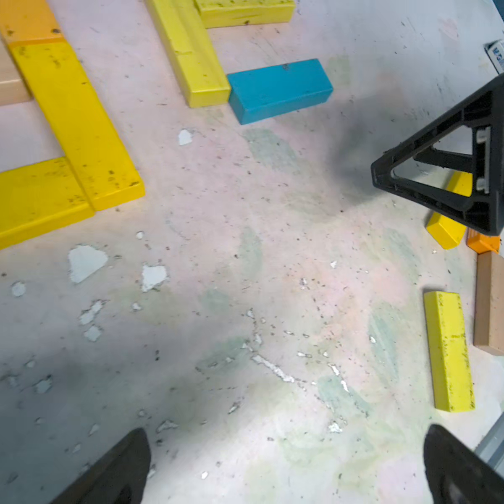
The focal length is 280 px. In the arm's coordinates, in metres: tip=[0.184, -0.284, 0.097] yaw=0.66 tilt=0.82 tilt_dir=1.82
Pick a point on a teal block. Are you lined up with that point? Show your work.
Teal block: at (277, 90)
Going straight down, the gripper lands at: (230, 395)
Error right in the image ≈ 0.022 m
Error up in the image ≈ 0.202 m
Image right, in the arm's axes = (cos(yaw), sin(yaw)) = (cos(0.66), sin(0.66)) = (0.790, 0.613)
Image up, in the arm's axes = (-sin(yaw), cos(yaw)) = (-0.613, 0.790)
Move = error right * image right + error up * image up = 0.022 * (0.790, 0.613) + 0.202 * (-0.613, 0.790) = (-0.106, 0.173) m
Target = tip + move = (0.184, -0.284) + (-0.106, 0.173) = (0.078, -0.111) m
Length of the move = sqrt((-0.106)^2 + 0.173^2) = 0.203 m
Lined up (within 0.02 m)? 0.203 >= 0.02, so no
